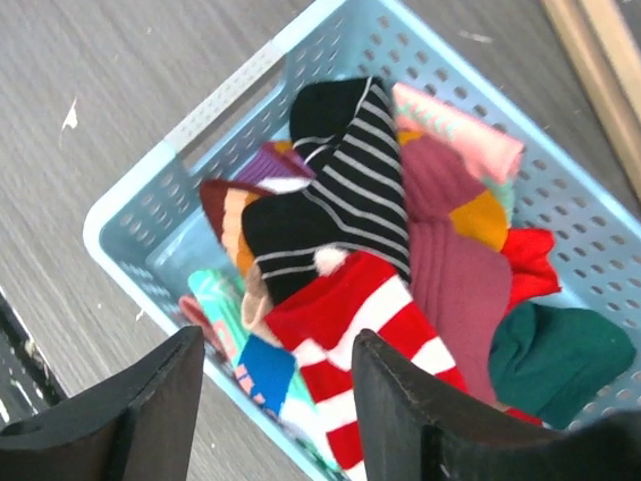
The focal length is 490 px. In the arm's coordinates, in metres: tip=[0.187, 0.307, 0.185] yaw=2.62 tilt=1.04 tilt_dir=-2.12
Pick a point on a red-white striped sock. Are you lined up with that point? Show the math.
Red-white striped sock: at (355, 300)
Going straight down, the gripper lands at: (266, 347)
Gap right in the picture: about 0.038 m
Gap up in the picture: about 0.020 m
Picture right, in the arm's axes = (cos(yaw), sin(yaw)) = (cos(2.62), sin(2.62)) = (-0.867, 0.498)
Picture up, in the arm's axes = (-sin(yaw), cos(yaw)) = (-0.498, -0.867)
Move = gap right * picture right + gap up * picture up = 0.038 * (-0.867, 0.498) + 0.020 * (-0.498, -0.867) = (-0.043, 0.002) m
Target = tip + move = (0.187, 0.307) + (-0.043, 0.002) = (0.144, 0.309) m
Length of the move = sqrt((-0.043)^2 + 0.002^2) = 0.043 m
Lined up (within 0.02 m)? 0.043 >= 0.02, so no
